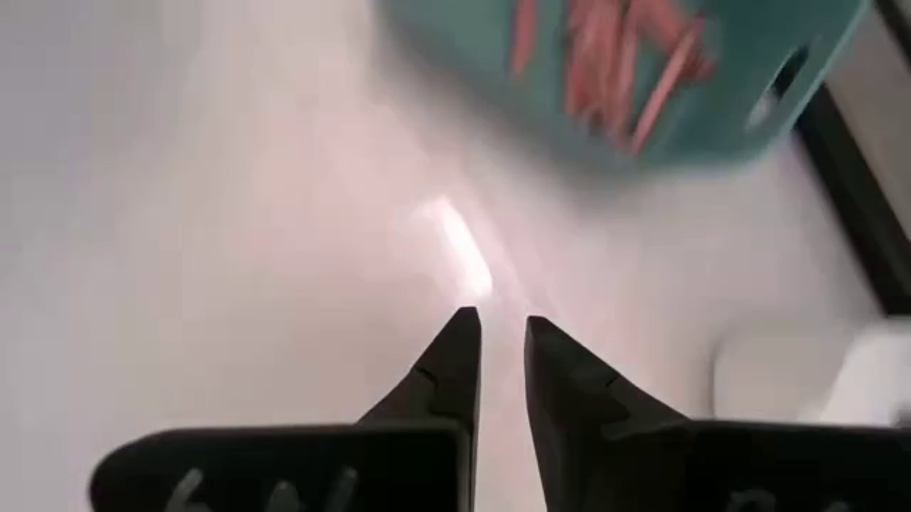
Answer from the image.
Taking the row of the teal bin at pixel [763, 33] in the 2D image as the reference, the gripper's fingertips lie below it.
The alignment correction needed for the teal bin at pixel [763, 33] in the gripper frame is 5.4 inches to the right and 3.1 inches up.
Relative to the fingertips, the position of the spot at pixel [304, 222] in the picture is higher.
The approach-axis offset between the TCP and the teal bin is 6.1 inches.
